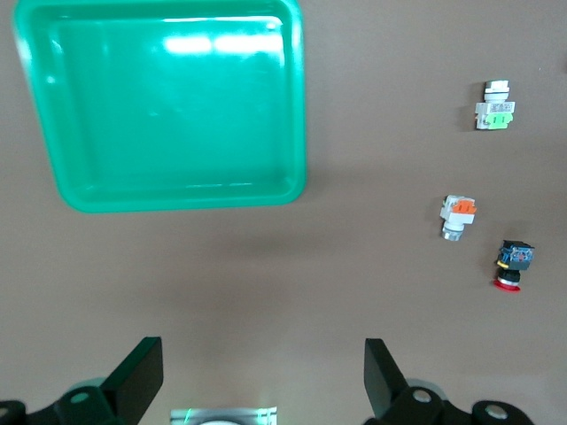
claw alignment to the green tray at <169, 105>: left by 14 centimetres, up by 18 centimetres
the green tray at <169, 105> distance along gripper axis: 31 centimetres
